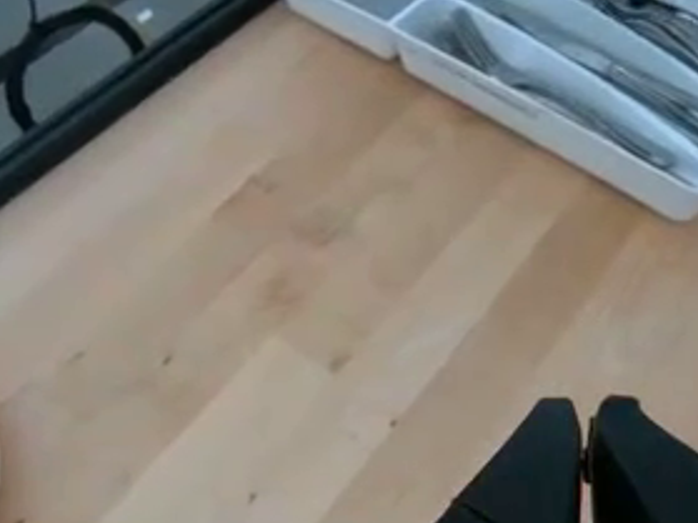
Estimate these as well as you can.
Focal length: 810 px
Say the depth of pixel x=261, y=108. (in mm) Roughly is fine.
611 millimeters
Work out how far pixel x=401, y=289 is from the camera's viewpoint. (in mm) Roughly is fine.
509 millimeters
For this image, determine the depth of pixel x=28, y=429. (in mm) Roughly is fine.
477 millimeters
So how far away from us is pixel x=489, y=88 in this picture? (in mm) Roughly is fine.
556 millimeters
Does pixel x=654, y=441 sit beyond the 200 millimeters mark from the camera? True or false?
False
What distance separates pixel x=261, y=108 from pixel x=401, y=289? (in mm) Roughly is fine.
188 millimeters
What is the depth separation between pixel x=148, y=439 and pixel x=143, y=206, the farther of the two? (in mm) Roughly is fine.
98 millimeters
